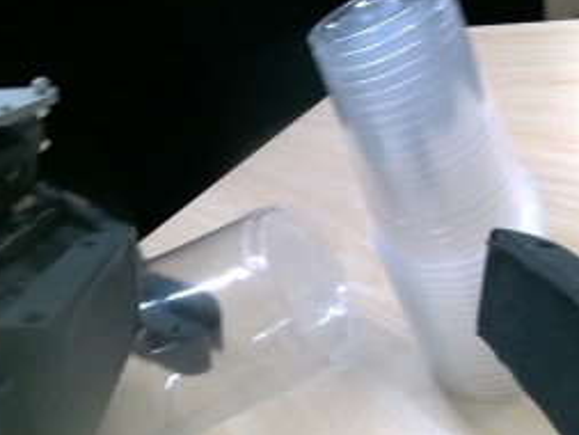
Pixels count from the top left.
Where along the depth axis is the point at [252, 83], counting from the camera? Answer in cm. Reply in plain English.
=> It's 115.3 centimetres away.
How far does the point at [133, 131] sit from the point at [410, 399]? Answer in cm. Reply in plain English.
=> Roughly 94.2 centimetres.
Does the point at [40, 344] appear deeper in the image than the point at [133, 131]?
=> no
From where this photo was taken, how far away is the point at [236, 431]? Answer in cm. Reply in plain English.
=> 29.2 centimetres.
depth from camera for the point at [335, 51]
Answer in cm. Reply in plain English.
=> Roughly 17.5 centimetres from the viewpoint.
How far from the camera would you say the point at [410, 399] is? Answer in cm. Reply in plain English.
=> Depth: 26.2 centimetres.
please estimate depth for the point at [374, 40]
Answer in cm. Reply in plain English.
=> 16.3 centimetres.
